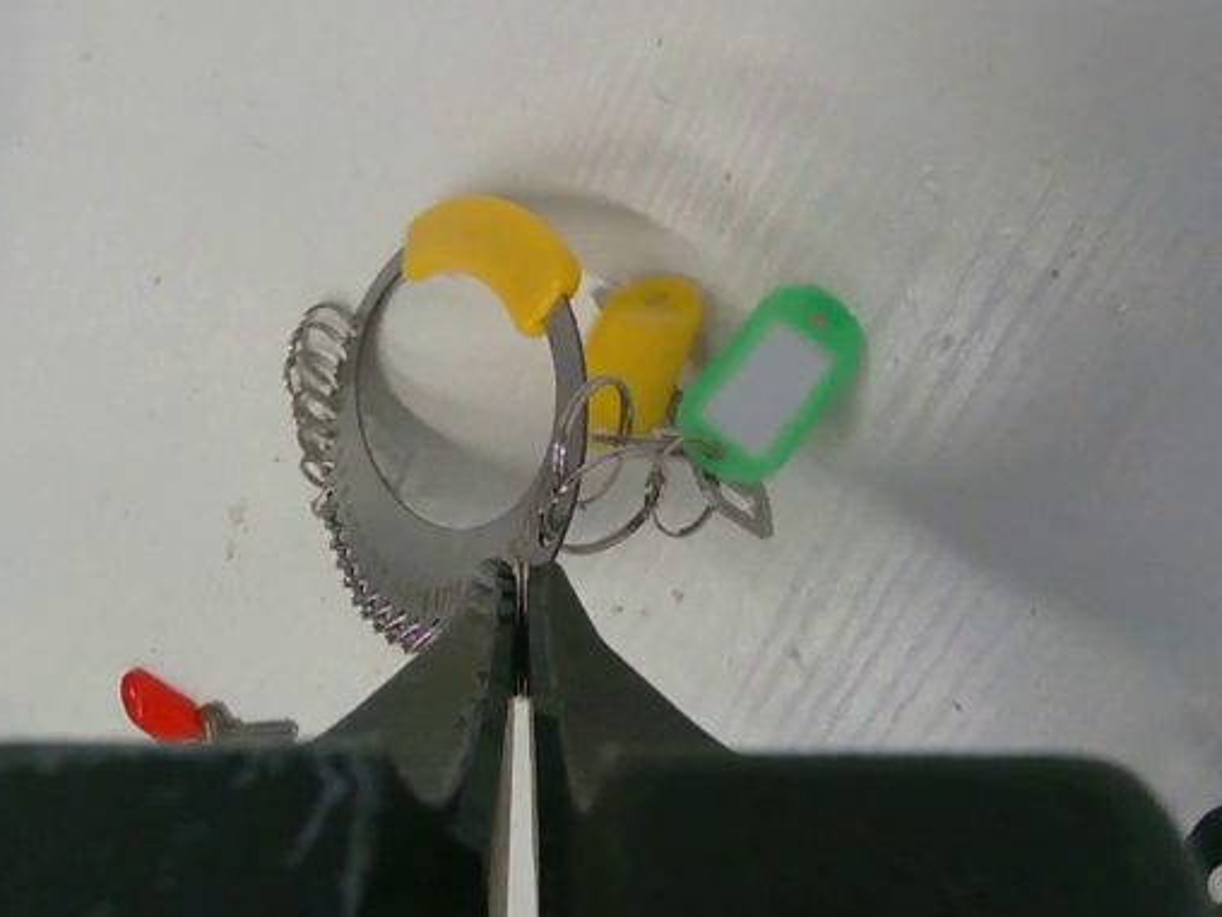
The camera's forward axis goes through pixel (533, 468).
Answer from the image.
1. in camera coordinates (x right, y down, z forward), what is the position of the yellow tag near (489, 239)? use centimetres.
-0.9, -5.0, 20.3
